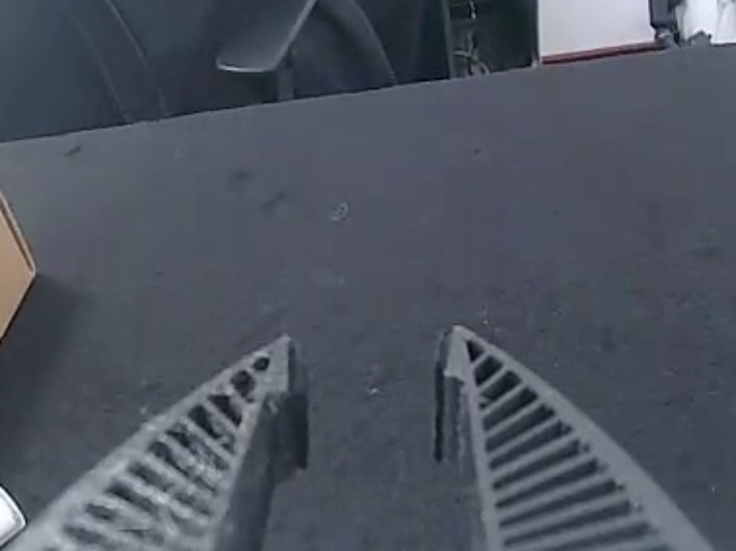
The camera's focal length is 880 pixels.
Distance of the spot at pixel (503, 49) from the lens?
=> 160.1 centimetres
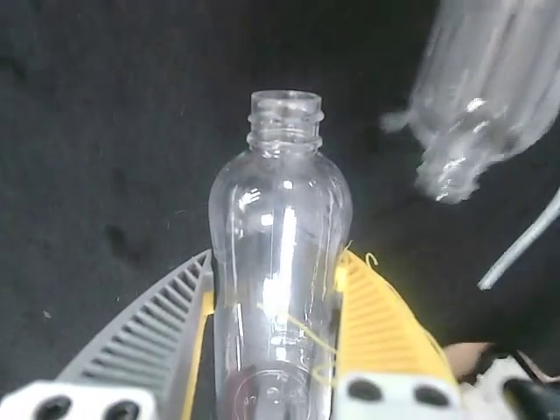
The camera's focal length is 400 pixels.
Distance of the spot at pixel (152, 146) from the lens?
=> 14.4 centimetres
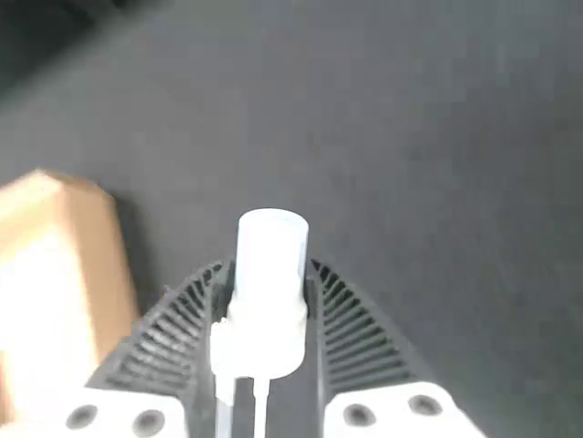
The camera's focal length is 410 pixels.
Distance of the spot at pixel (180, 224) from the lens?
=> 29.1 centimetres
